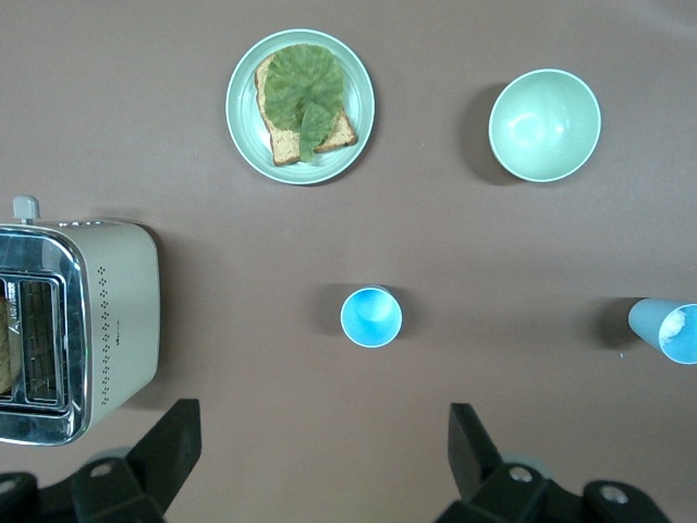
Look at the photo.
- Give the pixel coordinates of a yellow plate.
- not visible
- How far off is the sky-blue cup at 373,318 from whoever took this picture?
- approximately 24.1 inches
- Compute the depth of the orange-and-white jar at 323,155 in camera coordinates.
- can't see any orange-and-white jar
